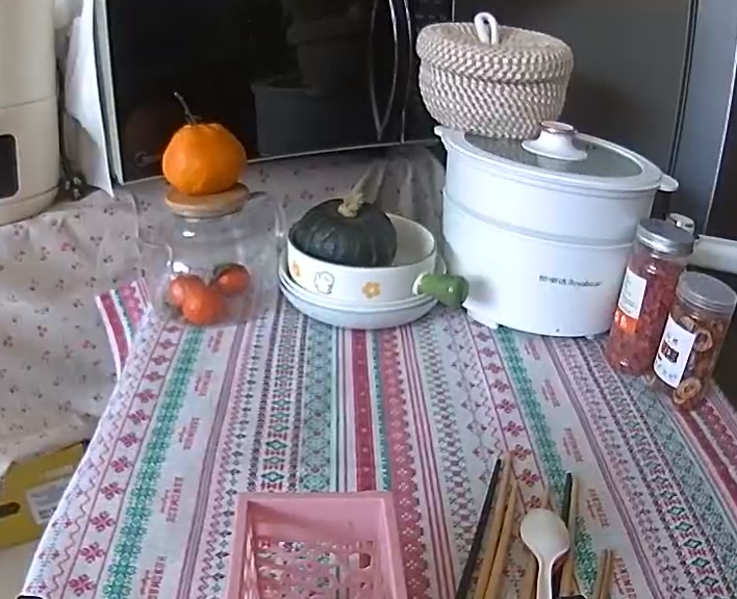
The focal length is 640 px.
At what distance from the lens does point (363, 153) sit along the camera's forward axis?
0.881 metres

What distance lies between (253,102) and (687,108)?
0.549 m

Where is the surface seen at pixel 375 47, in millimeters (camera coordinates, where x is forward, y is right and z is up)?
(789, 15, 331)

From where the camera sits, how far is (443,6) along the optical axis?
2.623ft

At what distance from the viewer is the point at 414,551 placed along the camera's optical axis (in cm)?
39.9

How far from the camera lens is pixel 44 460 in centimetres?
70.8

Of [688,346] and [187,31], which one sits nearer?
[688,346]

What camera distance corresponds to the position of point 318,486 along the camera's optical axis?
44.8 cm

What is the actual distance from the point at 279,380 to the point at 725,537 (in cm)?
40.2

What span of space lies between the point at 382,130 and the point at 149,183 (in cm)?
31.3

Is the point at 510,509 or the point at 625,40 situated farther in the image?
the point at 625,40

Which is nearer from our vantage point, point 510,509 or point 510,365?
point 510,509

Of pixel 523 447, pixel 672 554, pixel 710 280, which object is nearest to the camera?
pixel 672 554

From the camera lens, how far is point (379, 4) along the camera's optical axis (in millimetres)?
759

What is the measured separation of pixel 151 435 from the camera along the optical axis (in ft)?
1.584

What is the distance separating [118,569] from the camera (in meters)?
0.363

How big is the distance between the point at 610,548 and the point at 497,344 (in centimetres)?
27.0

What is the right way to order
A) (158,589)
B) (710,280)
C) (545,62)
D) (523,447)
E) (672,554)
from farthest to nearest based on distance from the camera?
(545,62) > (710,280) > (523,447) > (672,554) > (158,589)

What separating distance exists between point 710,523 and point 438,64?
1.646 ft

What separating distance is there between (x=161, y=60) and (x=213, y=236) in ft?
0.705

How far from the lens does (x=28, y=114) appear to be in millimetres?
650

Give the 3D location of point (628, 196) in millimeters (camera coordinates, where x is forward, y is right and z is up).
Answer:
(571, 246, 107)

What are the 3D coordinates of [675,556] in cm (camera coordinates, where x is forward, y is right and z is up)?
(40.0, 22.9, -17.4)
